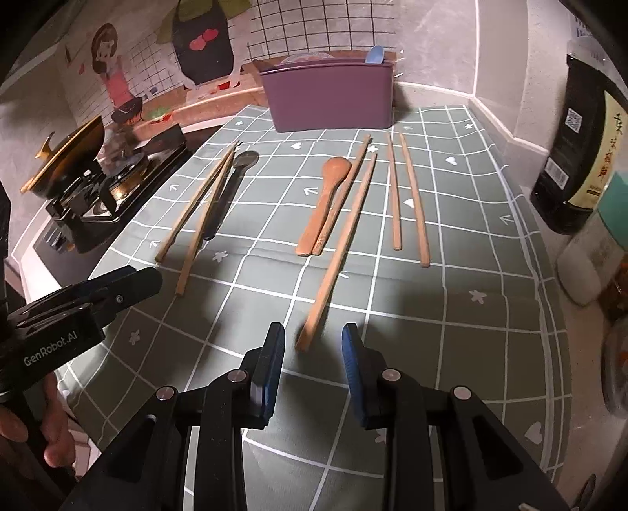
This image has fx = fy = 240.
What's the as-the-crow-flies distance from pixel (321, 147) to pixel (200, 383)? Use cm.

Roughly 28.4 centimetres in a straight line.

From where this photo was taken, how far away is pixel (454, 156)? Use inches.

Roughly 9.5 inches from the viewpoint.

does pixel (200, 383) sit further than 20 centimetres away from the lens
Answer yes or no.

no

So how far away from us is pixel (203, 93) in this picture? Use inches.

Maybe 16.7 inches.

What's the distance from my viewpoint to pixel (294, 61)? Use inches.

Around 13.3 inches.

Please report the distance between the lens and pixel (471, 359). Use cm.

Roughly 11.6 centimetres from the viewpoint.

